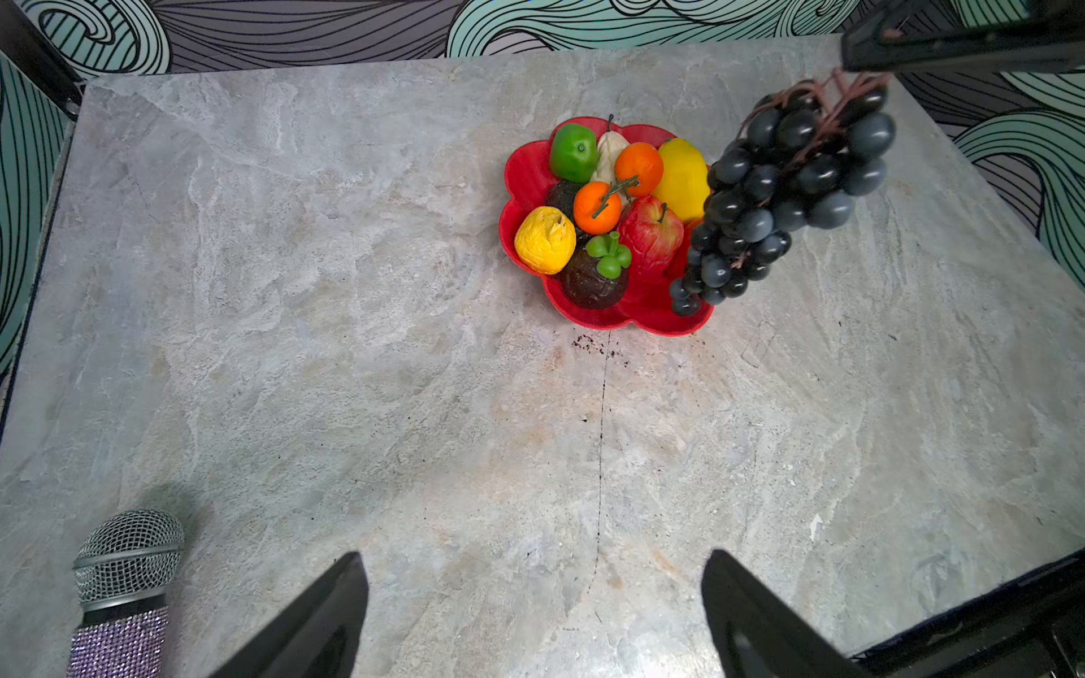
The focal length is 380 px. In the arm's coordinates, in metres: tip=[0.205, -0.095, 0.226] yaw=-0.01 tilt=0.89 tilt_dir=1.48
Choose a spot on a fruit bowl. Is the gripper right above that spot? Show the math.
Fruit bowl: pixel (533, 156)
Where the gripper would land: (504, 543)
Error right in the image ≈ 0.021 m
Error up in the image ≈ 0.343 m
Image right, in the arm's axes = (cos(yaw), sin(yaw)) = (cos(-0.01), sin(-0.01)) = (1.000, -0.010)
Image up, in the arm's axes = (-sin(yaw), cos(yaw)) = (0.010, 1.000)
Move = error right * image right + error up * image up = 0.021 * (1.000, -0.010) + 0.343 * (0.010, 1.000) = (0.024, 0.343) m
Target = tip + move = (0.205, -0.095) + (0.024, 0.343) = (0.229, 0.248) m
Distance to move = sqrt(0.024^2 + 0.343^2) = 0.344 m
Lined up (within 0.02 m)? 0.344 >= 0.02, so no
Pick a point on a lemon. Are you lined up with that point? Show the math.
Lemon: pixel (544, 243)
Where the gripper would land: (504, 543)
Error right in the image ≈ 0.027 m
Error up in the image ≈ 0.218 m
Image right, in the arm's axes = (cos(yaw), sin(yaw)) = (cos(-0.01), sin(-0.01)) = (1.000, -0.010)
Image up, in the arm's axes = (-sin(yaw), cos(yaw)) = (0.010, 1.000)
Move = error right * image right + error up * image up = 0.027 * (1.000, -0.010) + 0.218 * (0.010, 1.000) = (0.029, 0.218) m
Target = tip + move = (0.205, -0.095) + (0.029, 0.218) = (0.234, 0.123) m
Distance to move = sqrt(0.029^2 + 0.218^2) = 0.220 m
Lined up (within 0.02 m)? 0.220 >= 0.02, so no
